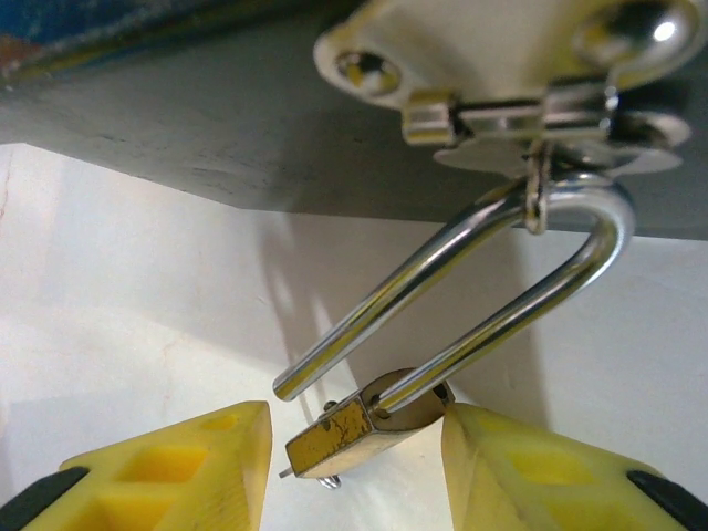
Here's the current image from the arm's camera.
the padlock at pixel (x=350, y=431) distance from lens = 8.3 cm.
